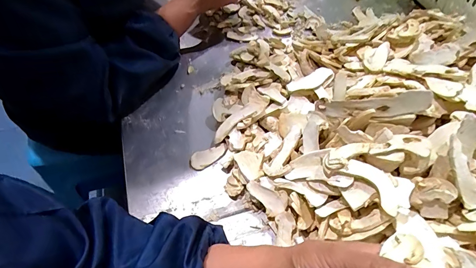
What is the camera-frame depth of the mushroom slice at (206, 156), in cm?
41.6
